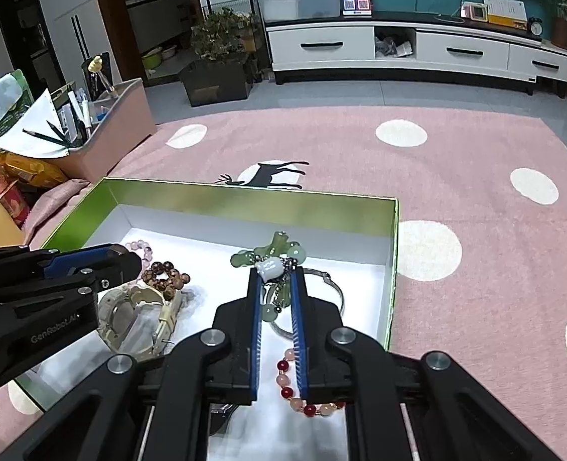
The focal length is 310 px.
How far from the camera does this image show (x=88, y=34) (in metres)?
1.842

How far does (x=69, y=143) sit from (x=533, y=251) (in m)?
0.595

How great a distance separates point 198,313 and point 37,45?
4.246 metres

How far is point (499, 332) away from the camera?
183mm

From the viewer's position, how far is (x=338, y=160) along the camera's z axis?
35.9cm

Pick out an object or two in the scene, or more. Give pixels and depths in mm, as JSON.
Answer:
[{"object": "green jade charm", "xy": [270, 255], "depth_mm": 137}]

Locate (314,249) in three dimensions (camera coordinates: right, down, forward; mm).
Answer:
(25, 15, 251)

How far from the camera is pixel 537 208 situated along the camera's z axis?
25.2 centimetres

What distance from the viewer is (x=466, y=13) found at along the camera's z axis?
1.296 m

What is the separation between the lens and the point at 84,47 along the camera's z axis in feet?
6.369

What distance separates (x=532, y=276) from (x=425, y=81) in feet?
5.590

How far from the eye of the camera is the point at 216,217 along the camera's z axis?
10.07 inches

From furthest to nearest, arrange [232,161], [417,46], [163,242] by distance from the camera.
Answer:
1. [417,46]
2. [232,161]
3. [163,242]

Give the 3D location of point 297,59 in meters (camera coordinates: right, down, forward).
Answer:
(0.082, -0.959, 1.555)

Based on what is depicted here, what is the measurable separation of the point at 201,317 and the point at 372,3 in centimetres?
195.2

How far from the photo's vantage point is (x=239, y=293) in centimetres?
24.6

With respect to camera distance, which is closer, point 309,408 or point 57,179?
point 309,408

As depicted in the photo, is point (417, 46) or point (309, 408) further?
point (417, 46)
